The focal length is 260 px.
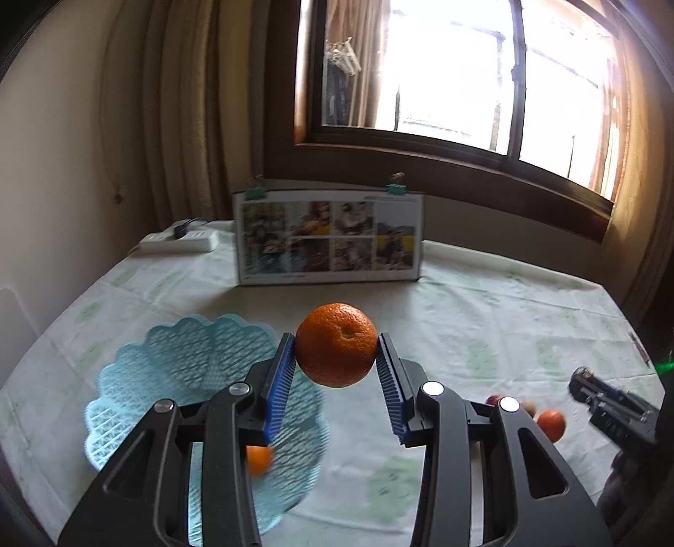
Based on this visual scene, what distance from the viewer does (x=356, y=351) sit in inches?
4.19

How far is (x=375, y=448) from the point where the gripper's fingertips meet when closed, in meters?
0.135

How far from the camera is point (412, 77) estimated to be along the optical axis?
2.237 ft

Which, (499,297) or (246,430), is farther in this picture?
(499,297)

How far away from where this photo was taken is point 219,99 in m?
0.564

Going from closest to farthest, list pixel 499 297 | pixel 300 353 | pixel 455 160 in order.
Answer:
pixel 300 353, pixel 499 297, pixel 455 160

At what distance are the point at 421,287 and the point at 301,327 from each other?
12.69 inches

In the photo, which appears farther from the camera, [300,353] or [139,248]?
[139,248]

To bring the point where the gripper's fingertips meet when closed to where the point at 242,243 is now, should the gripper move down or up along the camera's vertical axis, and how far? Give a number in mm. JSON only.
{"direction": "up", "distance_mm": 83}

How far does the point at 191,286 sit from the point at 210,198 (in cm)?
44.8

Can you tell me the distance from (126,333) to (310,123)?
81.3cm

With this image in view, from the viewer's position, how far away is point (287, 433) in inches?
7.16

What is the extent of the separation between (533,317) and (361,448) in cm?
35.0

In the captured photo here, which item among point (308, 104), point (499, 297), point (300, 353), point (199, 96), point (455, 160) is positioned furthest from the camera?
point (308, 104)

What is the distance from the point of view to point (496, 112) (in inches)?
25.43

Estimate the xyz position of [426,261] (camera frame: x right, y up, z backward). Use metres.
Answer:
(0.173, 0.027, -0.463)

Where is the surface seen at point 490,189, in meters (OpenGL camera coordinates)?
(0.465, 0.260, -0.641)

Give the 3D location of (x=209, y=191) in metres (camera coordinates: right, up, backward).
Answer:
(-0.381, 0.258, -0.695)

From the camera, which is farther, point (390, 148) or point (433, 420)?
point (390, 148)

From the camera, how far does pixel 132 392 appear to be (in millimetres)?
177

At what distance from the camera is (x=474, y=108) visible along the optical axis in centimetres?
66.7

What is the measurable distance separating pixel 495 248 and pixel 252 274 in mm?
721

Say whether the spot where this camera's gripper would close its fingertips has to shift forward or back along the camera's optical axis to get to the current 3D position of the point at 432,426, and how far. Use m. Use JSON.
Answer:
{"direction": "back", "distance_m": 0.068}

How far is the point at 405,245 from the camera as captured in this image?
397 millimetres

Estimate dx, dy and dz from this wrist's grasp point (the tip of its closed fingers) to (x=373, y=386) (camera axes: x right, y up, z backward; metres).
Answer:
(0.040, -0.078, -0.117)

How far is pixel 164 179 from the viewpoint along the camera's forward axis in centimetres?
67.7

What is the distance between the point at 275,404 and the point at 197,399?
0.198 meters
